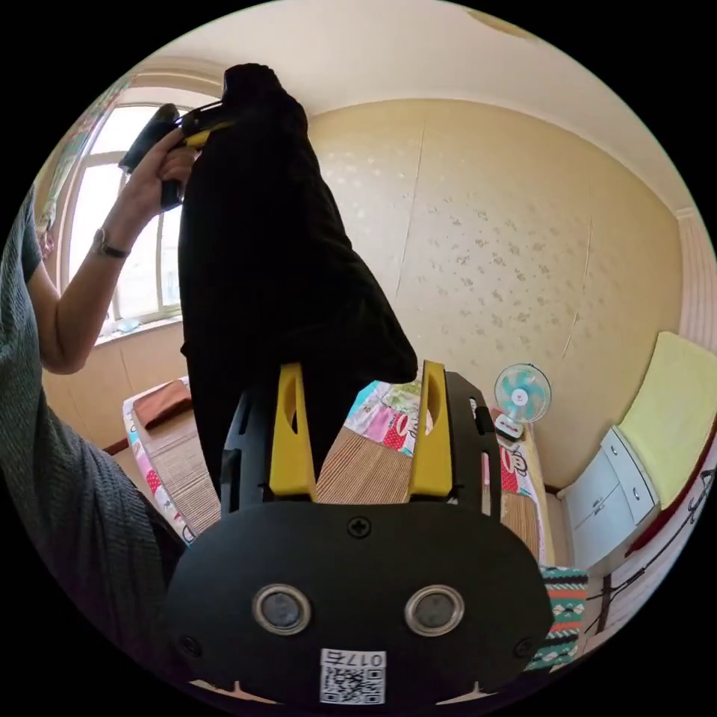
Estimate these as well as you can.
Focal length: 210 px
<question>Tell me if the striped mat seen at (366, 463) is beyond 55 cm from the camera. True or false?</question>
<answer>true</answer>
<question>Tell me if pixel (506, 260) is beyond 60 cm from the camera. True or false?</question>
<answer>true</answer>
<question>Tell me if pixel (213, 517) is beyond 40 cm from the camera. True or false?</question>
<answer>true</answer>
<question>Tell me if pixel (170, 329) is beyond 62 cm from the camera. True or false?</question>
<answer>true</answer>
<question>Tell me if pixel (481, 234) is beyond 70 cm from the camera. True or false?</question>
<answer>true</answer>
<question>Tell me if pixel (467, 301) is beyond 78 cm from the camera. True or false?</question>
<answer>true</answer>
